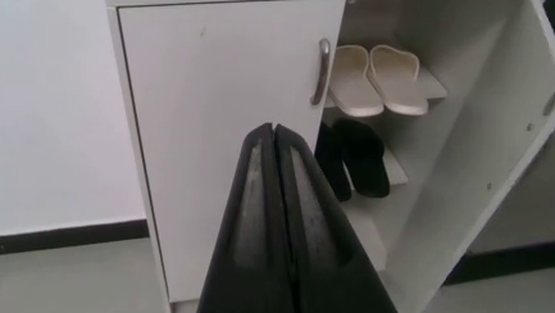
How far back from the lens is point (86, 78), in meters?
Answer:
Maybe 0.792 meters.
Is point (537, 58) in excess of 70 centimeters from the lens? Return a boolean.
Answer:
False
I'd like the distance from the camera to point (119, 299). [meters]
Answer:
I'd estimate 1.029 meters.
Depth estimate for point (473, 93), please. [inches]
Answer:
The depth is 27.1 inches.
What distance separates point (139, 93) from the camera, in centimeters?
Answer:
About 48.6 centimeters.
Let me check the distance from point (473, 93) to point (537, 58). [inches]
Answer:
That's roughly 4.9 inches.
